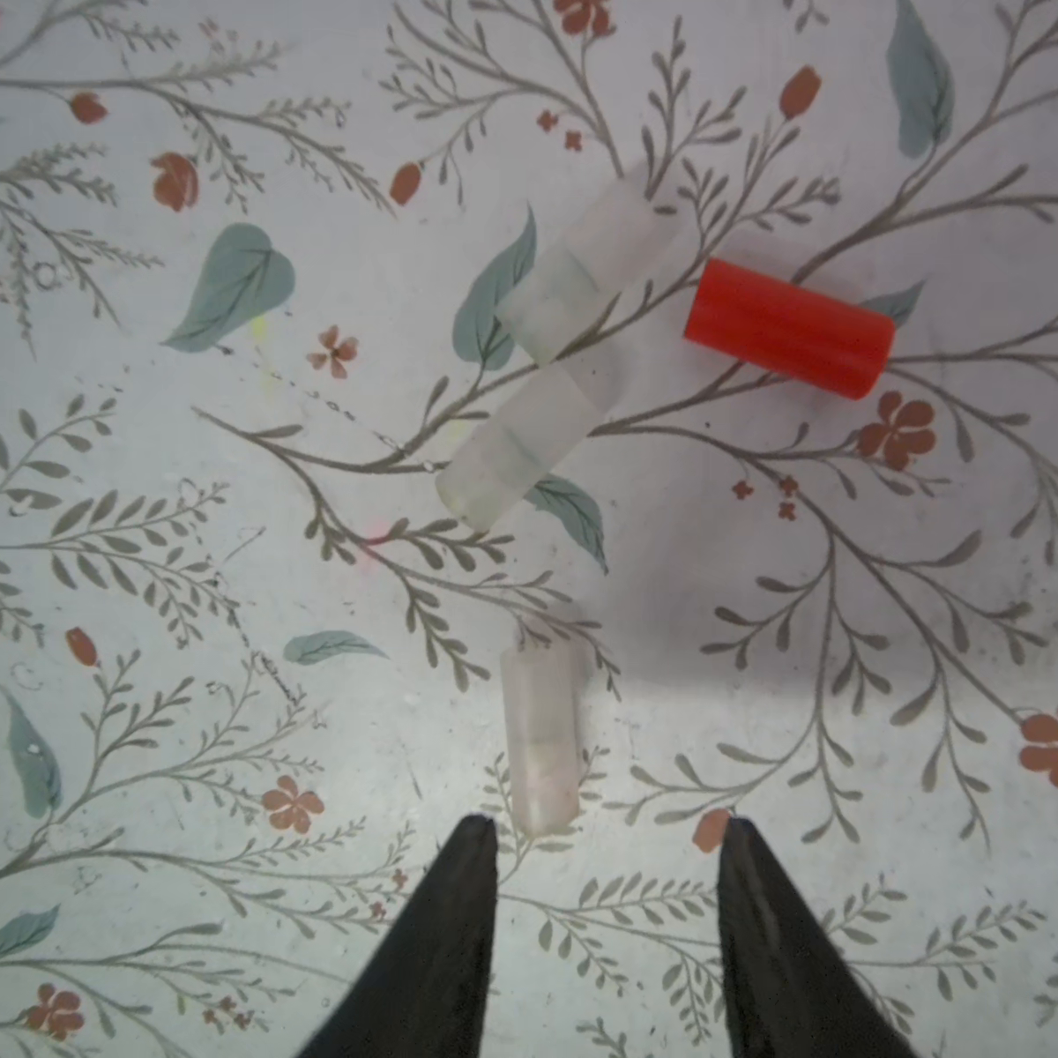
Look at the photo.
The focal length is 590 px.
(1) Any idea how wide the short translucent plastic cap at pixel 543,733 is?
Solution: 18 mm
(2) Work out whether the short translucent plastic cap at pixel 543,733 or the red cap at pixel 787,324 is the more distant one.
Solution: the short translucent plastic cap
